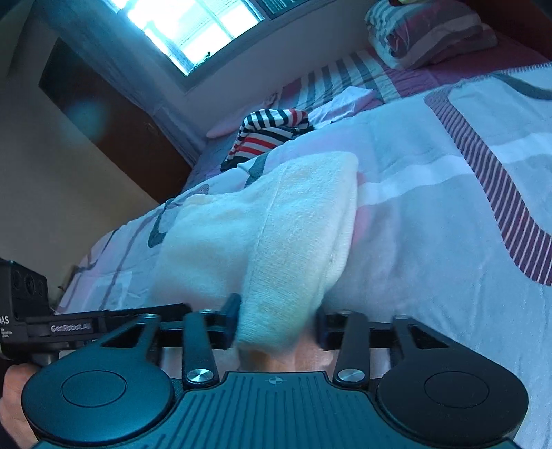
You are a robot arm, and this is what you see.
Prompt: Work out how far the spot at pixel (107, 219) is from the spot at pixel (116, 51). Measure in feet. Return JSON.
Response: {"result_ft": 5.2}

Prompt: How much further away from here is the spot at pixel (107, 219) than the spot at pixel (147, 82)? Measure in feet. Return JSON.
Response: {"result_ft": 2.2}

Prompt: How far is the spot at pixel (138, 224) to the spot at pixel (248, 79)? Measure in feet. Return JSON.
Response: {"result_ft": 4.8}

Prompt: Along the viewing direction, how far away is the spot at pixel (248, 79)? Measure in feet. Return JSON.
Response: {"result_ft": 5.0}

Prompt: How far from the camera would you say the spot at pixel (116, 51) is? Measure in feet. Return JSON.
Response: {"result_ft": 4.1}

Prompt: Relative to the spot at pixel (494, 223), how far back does the spot at pixel (138, 224) sit? Measure in feet. Return JSON.
Response: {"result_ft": 1.3}

Prompt: Taking depth into account, what's the distance between the spot at pixel (494, 223) and the spot at pixel (147, 82)? Measure in feet. Return JSON.
Response: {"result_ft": 7.1}

